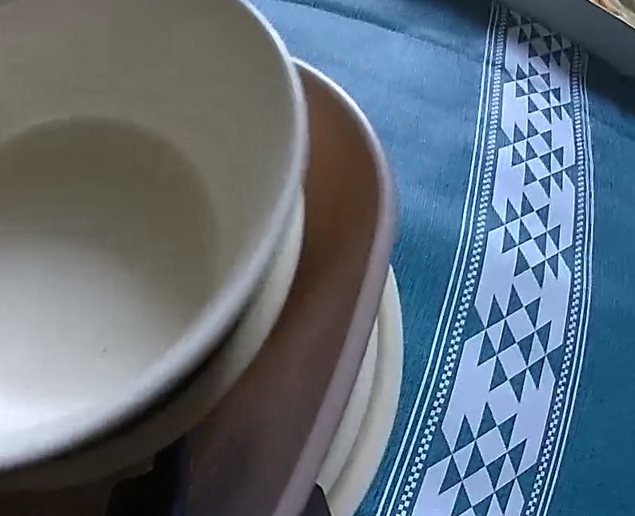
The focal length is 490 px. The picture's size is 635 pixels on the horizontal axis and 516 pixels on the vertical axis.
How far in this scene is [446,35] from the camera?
25.5 centimetres

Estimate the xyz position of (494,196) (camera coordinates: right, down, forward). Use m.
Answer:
(0.081, -0.029, 0.212)

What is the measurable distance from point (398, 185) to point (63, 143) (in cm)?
13.6

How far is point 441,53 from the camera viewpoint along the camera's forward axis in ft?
0.813

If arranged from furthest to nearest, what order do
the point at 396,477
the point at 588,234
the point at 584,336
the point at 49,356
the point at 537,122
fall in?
the point at 537,122
the point at 588,234
the point at 584,336
the point at 396,477
the point at 49,356

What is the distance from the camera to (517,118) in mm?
236

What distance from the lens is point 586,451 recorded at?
171mm

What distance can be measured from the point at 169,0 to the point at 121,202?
0.167 feet

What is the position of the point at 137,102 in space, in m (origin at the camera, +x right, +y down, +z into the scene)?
(-0.044, -0.041, 0.115)

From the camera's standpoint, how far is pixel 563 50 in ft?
0.880

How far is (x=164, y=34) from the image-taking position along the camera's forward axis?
0.101m

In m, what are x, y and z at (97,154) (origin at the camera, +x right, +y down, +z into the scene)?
(-0.056, -0.028, 0.117)

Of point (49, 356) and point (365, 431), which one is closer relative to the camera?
point (49, 356)

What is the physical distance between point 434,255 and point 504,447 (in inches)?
3.14

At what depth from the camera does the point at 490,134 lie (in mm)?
228

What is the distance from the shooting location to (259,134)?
0.091m

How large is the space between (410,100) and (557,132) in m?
0.085

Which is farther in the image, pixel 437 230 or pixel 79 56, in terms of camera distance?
pixel 437 230

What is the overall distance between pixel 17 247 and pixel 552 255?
0.207 meters

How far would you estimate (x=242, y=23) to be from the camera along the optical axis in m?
0.089

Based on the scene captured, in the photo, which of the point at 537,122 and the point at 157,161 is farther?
the point at 537,122

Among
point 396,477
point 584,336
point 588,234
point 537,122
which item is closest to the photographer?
point 396,477

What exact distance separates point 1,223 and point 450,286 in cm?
15.9
